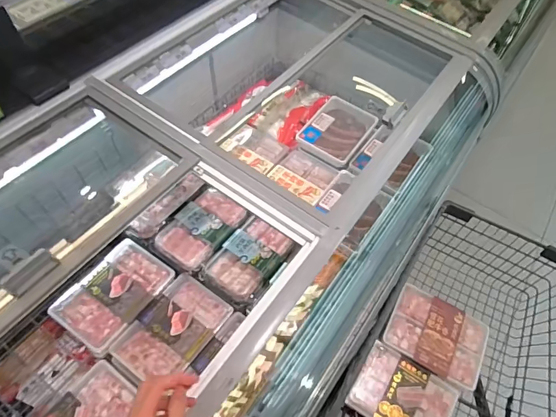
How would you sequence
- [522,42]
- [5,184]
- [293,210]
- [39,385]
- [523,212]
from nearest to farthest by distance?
[293,210]
[5,184]
[39,385]
[522,42]
[523,212]

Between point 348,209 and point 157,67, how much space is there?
63.3 centimetres

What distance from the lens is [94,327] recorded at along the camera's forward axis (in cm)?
91.4

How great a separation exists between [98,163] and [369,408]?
0.877 m

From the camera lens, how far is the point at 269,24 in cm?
133.3

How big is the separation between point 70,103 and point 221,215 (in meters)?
0.434

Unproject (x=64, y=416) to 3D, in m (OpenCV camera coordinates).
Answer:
(-0.429, 0.420, 0.827)

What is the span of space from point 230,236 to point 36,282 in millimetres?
450

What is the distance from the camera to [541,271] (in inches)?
38.03

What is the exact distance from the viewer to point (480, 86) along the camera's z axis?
1100 millimetres

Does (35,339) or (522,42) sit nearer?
(35,339)

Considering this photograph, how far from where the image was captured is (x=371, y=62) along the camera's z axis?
4.066 ft

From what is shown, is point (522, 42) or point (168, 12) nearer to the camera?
point (168, 12)

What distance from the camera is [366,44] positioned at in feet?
4.001

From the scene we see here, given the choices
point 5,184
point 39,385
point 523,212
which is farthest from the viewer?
point 523,212

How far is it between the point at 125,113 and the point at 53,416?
640mm

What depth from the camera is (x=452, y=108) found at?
3.698 feet

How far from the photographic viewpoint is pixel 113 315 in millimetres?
930

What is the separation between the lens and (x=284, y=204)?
30.71 inches

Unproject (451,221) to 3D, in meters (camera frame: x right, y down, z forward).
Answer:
(0.476, 0.035, 1.035)

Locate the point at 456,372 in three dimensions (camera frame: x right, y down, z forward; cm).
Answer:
(43.1, 39.6, 91.2)

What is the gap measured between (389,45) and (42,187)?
3.330ft

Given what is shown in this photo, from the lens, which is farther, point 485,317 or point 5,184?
point 485,317
